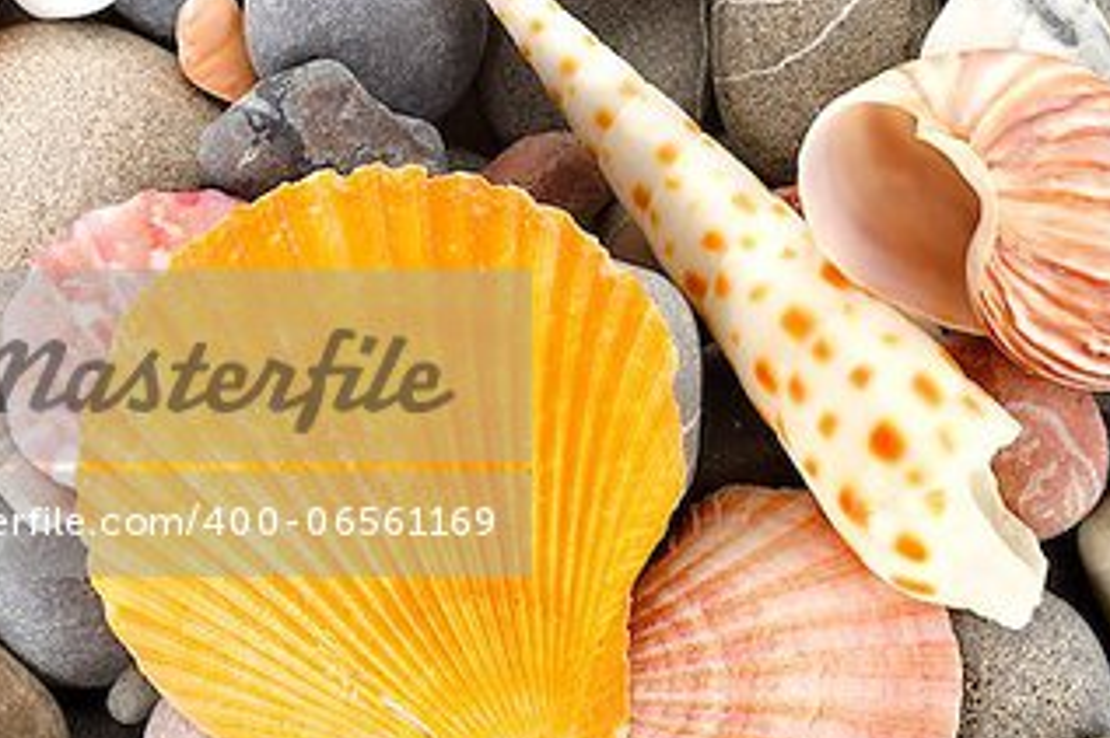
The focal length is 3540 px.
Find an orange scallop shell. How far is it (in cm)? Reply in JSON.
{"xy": [372, 610], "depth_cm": 38.9}
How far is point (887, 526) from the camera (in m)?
0.392
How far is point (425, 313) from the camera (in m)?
0.388
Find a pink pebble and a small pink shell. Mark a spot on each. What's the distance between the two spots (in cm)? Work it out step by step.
Pink pebble: at (1045, 442), depth: about 40.8 cm
Small pink shell: at (1017, 211), depth: about 38.5 cm
Difference across the image: about 2.6 cm
Depth difference = 40.8 - 38.5 = 2.3 cm
Total distance = sqrt(difference across the image^2 + depth difference^2) = sqrt(2.6^2 + 2.3^2) = 3.5 cm
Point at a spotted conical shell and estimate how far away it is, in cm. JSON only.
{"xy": [789, 327], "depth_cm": 40.2}
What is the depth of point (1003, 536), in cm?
39.5
